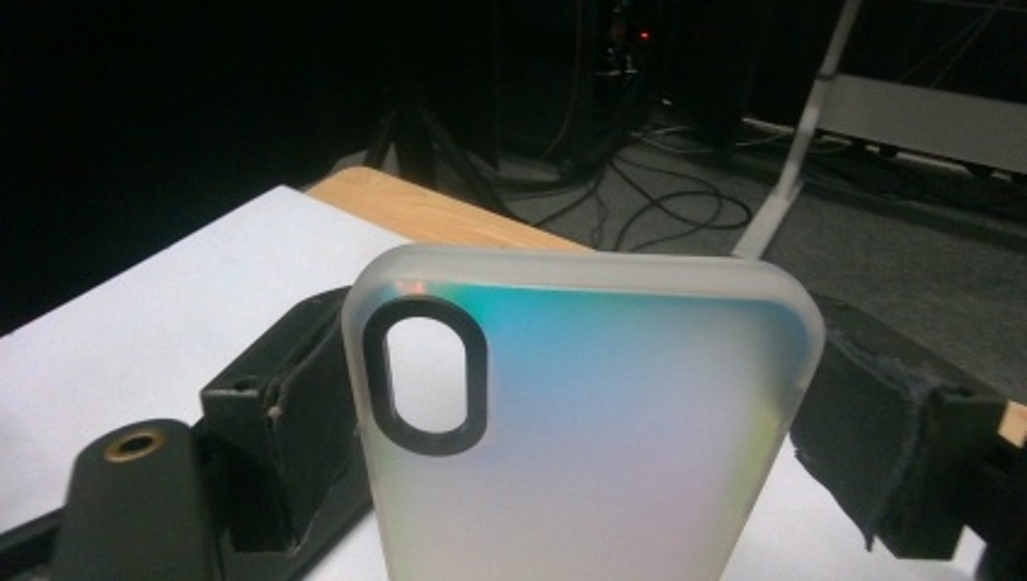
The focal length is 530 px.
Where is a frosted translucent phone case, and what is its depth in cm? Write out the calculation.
Pixel: (643, 357)
Endpoints: (359, 413), (793, 413)
Apparent size = 793 - 359 = 434 px
True size ≈ 6.4 cm
Depth = focal length × true size / apparent size = 530 × 6.4 / 434 = 7.8 cm
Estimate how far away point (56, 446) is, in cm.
32.0
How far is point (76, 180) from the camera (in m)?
0.945
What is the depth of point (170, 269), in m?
0.446
